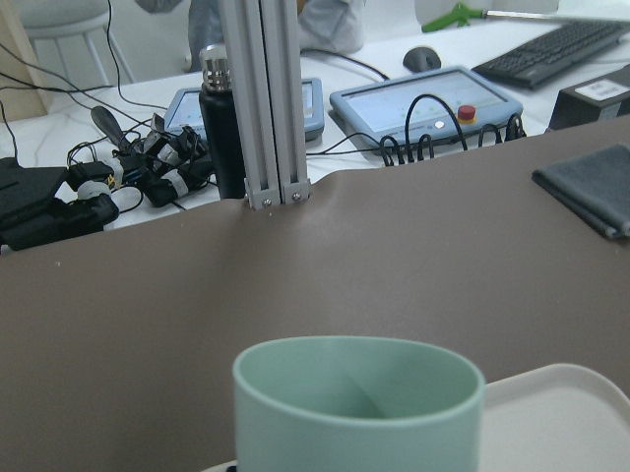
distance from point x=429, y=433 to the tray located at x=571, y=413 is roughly 0.225 m
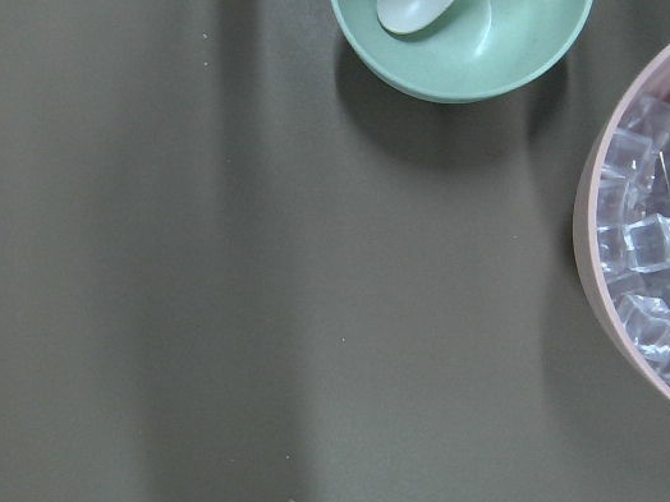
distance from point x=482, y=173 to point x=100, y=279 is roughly 0.234 m
